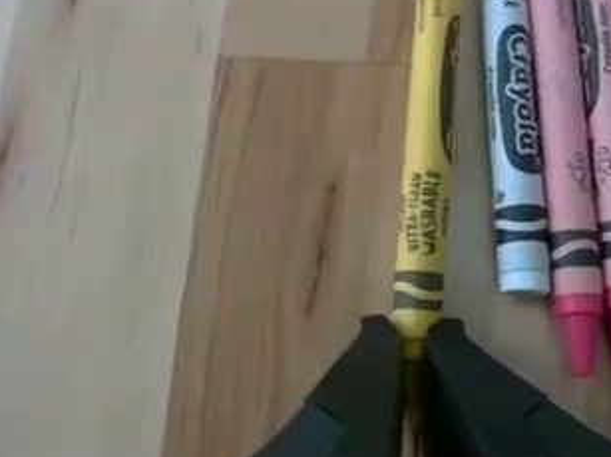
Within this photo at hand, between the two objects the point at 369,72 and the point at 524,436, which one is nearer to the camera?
the point at 524,436

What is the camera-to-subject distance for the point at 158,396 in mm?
114

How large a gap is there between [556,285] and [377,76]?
5.2cm

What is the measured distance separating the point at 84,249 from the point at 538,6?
0.10m

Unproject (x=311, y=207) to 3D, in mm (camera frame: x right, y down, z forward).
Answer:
(1, -4, 120)

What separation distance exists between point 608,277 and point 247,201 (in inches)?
2.58

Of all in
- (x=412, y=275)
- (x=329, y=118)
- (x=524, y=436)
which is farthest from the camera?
(x=329, y=118)

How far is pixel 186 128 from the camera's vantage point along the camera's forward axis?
12.7 cm

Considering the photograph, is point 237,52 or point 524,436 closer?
point 524,436

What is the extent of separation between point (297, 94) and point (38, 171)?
5.2 centimetres

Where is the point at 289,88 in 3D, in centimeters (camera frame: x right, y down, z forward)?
(-0.3, -2.7, 12.6)

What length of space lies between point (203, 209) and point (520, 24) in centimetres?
6.9

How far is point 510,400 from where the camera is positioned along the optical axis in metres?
0.07

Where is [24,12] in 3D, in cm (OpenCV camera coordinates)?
(-5.7, -4.4, 13.7)

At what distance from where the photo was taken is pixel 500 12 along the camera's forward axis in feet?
0.39

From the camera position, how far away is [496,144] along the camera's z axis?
11.4 centimetres

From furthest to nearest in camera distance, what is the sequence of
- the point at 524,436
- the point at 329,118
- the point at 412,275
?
the point at 329,118 > the point at 412,275 > the point at 524,436

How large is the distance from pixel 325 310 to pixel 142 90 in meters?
0.06

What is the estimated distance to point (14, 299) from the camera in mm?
121

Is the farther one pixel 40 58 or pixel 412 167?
pixel 40 58

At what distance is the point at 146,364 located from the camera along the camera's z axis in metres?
0.12

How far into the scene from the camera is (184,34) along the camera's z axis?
0.13 m

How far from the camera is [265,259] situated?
118mm
